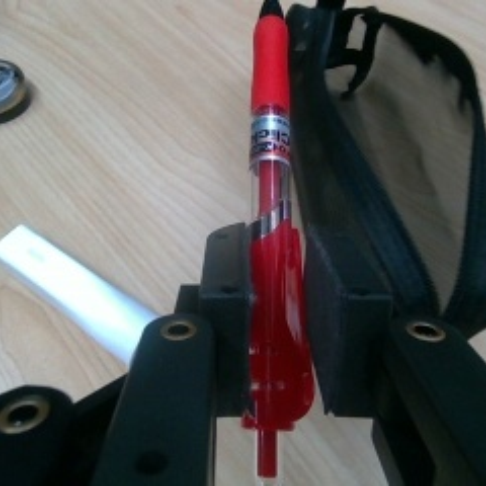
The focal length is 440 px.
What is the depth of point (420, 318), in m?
0.076
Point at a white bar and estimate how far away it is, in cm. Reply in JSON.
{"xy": [108, 314], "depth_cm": 18.2}
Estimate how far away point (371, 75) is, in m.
0.288
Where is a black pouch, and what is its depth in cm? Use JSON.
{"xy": [414, 258], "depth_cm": 14.9}
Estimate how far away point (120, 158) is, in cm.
26.3
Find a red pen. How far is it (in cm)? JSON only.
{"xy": [282, 371], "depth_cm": 9.9}
